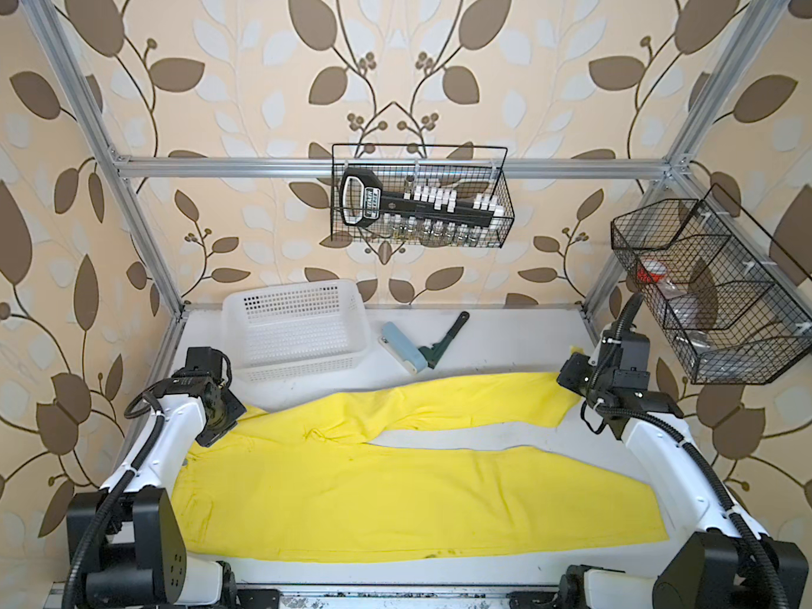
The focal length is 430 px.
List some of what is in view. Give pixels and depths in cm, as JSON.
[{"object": "white plastic basket", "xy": [277, 330], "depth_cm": 118.0}, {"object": "green pipe wrench", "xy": [434, 353], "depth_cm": 111.5}, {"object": "red item in wire basket", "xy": [655, 271], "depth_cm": 82.2}, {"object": "black socket set rail", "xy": [363, 199], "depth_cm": 86.5}]
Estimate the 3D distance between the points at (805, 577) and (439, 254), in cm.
89.3
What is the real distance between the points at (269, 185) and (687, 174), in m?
0.88
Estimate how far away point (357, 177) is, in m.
0.83
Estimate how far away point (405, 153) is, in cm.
92.5
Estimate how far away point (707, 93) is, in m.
0.82
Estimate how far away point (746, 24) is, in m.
0.74
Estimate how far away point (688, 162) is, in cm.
90.3
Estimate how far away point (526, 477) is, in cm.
91.8
